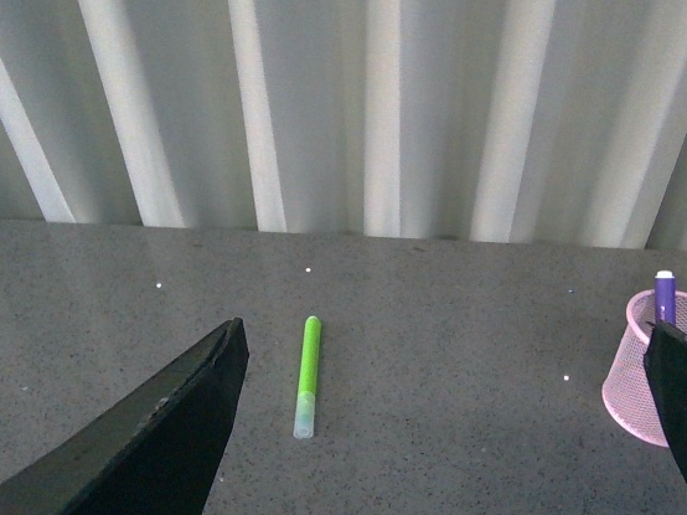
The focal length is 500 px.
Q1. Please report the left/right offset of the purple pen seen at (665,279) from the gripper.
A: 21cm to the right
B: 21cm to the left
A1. A: 21cm to the right

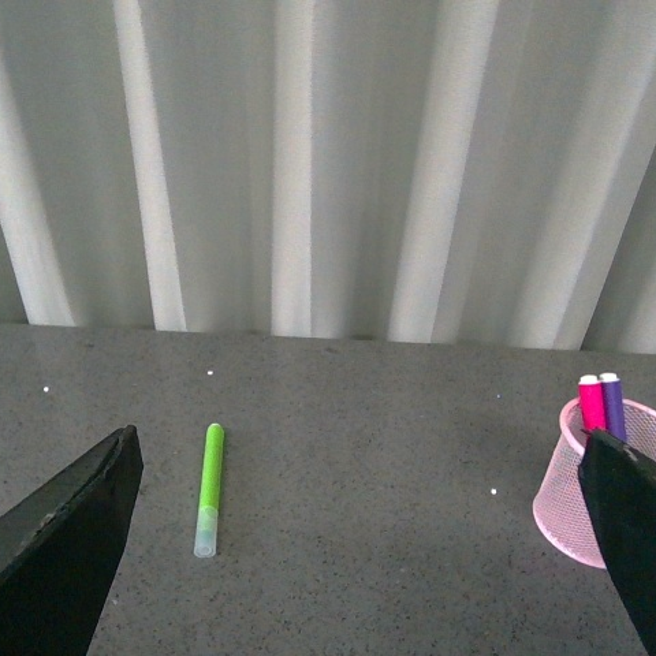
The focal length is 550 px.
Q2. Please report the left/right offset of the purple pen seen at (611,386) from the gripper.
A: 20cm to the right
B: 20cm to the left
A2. A: 20cm to the right

